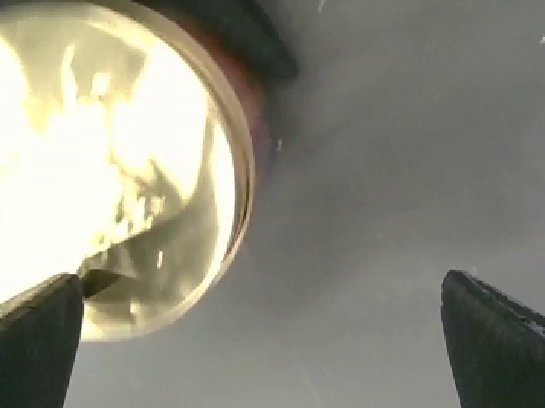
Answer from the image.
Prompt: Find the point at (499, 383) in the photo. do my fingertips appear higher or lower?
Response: higher

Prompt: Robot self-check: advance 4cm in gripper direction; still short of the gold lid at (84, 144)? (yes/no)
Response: no

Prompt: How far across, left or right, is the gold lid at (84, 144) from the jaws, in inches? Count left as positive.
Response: +1.6

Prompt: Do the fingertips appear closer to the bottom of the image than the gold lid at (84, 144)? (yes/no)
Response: yes

